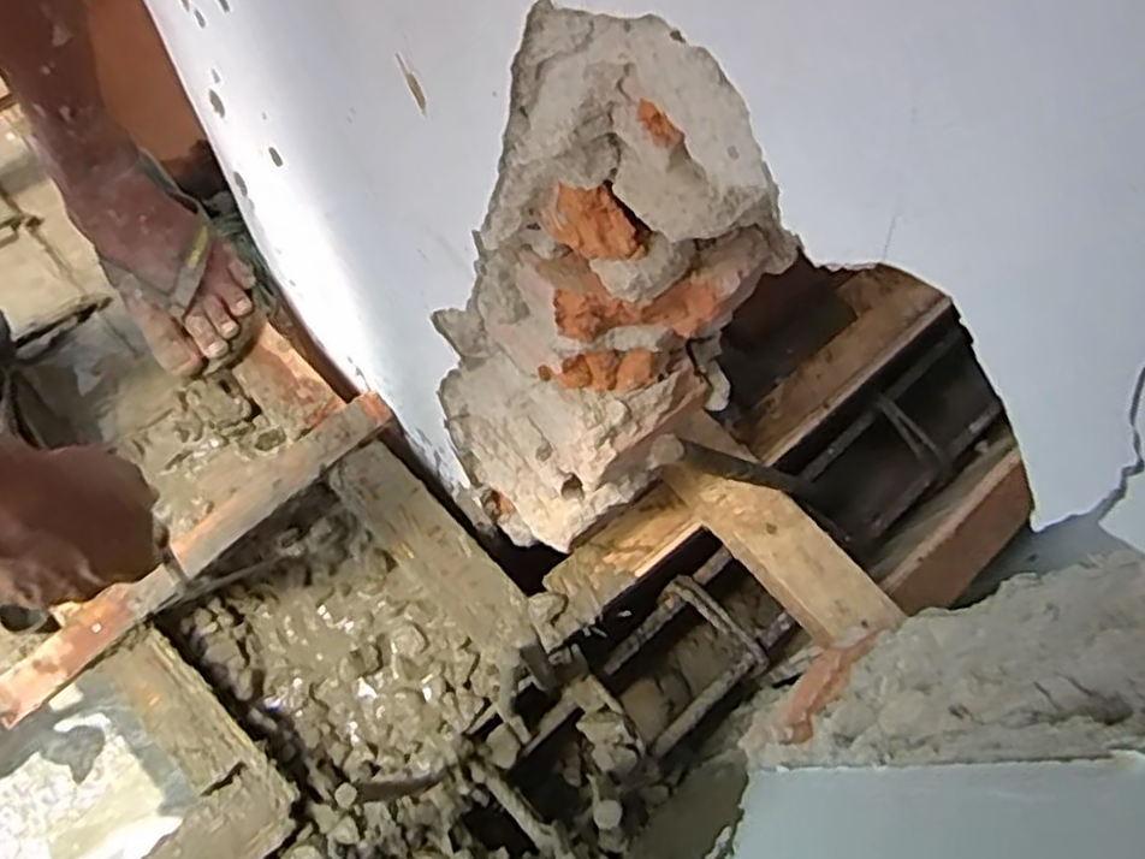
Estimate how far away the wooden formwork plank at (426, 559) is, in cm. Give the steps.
Endpoints: (347, 455), (524, 647)
Real span ≈ 20.8 cm
Span in pixels = √((524 - 347)² + (647 - 455)²) = 261 px
Focal length ≈ 860 px
Depth = focal length × real span / span in pixels = 860 × 20.8 / 261 = 68.5 cm
